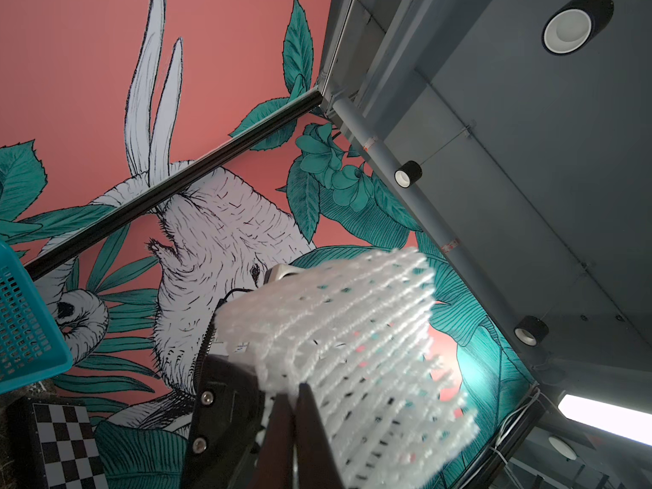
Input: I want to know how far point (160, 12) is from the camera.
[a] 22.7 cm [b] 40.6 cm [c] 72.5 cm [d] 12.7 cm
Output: [b]
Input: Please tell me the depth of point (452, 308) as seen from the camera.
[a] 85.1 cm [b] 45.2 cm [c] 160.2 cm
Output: [a]
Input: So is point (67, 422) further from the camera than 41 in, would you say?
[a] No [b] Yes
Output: [a]
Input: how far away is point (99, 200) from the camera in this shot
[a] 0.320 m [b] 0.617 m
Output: [b]
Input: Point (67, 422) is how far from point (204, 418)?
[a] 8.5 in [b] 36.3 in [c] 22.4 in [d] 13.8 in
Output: [c]
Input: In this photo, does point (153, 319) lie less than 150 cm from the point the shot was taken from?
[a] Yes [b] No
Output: [a]
